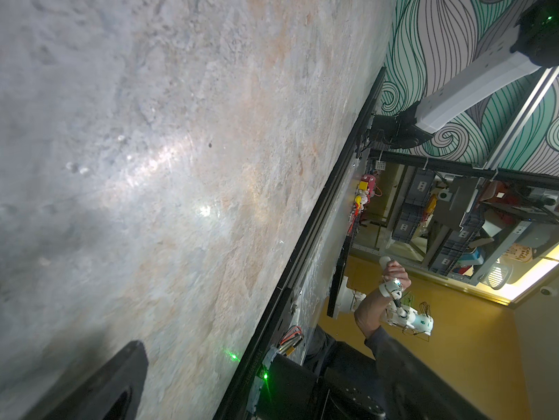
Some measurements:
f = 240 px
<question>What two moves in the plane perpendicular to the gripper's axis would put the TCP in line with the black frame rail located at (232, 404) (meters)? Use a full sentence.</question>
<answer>The in-plane displacement from the gripper axis to the black frame rail located at (232, 404) amounts to 0.030 meters left and 0.174 meters down.</answer>
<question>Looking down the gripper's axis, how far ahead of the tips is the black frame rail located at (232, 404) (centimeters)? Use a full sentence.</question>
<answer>The black frame rail located at (232, 404) lies ahead of the gripper tips, along the gripper axis, by 6.4 centimeters.</answer>
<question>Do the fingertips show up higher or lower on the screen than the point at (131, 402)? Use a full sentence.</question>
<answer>In the picture, the fingertips appear higher than the point at (131, 402).</answer>
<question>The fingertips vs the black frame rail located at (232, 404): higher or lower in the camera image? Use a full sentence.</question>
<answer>The fingertips are higher in the camera image.</answer>
